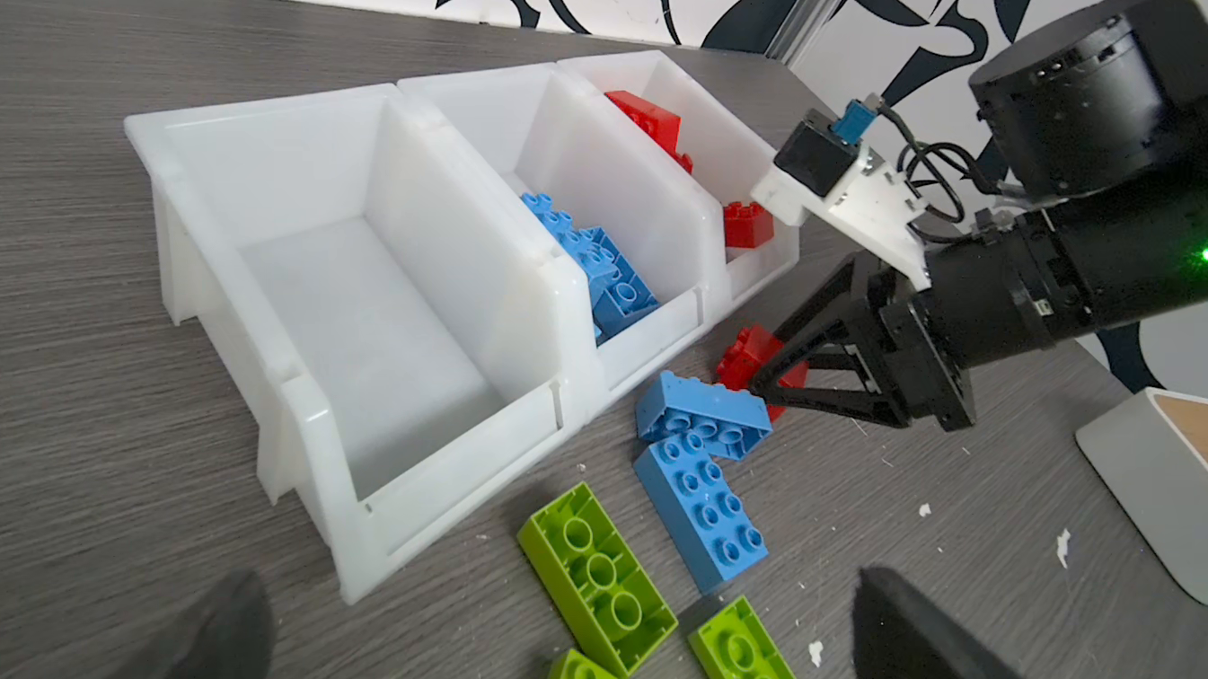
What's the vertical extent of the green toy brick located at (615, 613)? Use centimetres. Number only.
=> 2.2
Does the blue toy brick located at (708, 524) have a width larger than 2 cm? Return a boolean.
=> True
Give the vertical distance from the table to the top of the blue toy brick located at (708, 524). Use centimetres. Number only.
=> 2.2
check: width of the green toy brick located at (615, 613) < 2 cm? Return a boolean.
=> False
